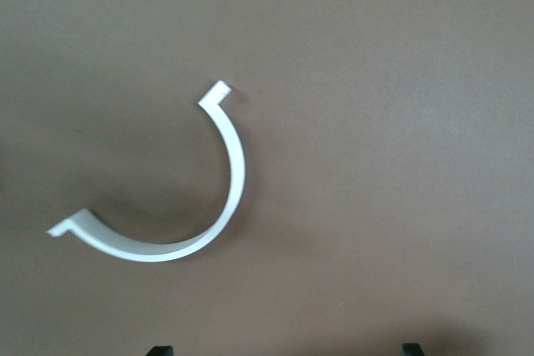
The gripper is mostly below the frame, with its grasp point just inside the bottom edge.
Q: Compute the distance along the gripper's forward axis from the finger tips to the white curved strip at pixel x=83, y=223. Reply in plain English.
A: 16.5 cm.
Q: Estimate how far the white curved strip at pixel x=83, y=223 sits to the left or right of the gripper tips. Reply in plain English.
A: I'd say 18.7 cm to the left.
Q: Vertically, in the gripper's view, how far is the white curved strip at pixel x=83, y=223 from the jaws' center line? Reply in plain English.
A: Should be 3.4 cm up.
